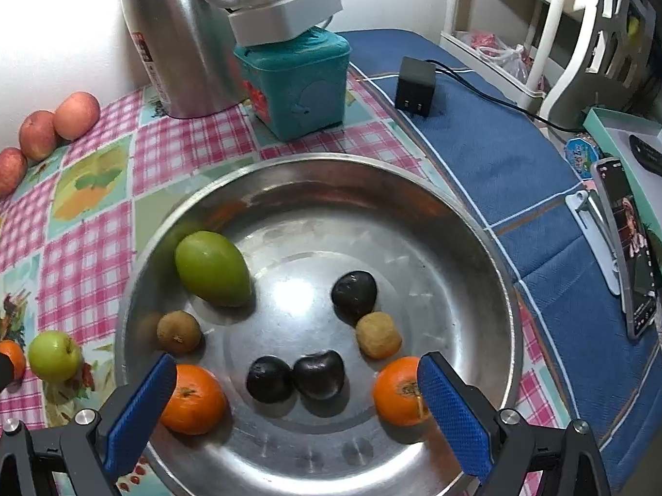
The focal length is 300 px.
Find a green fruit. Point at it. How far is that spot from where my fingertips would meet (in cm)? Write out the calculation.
Where the fingertips would meet: pixel (297, 352), depth ≈ 12.9 cm
Green fruit: pixel (211, 266), depth ≈ 16.5 cm
Forward = object depth - fingertip depth = 16.5 - 12.9 = 3.6 cm
Right of the fingertips ≈ -4.9 cm
Down from the fingertips ≈ -3.9 cm
Total distance = √(forward² + right² + down²) = √(3.6² + (-4.9)² + (-3.9)²) = 7.2 cm
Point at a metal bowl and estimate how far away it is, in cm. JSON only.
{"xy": [297, 474], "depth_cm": 14.0}
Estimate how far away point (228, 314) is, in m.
0.19
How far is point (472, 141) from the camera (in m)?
0.23
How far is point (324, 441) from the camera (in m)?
0.15
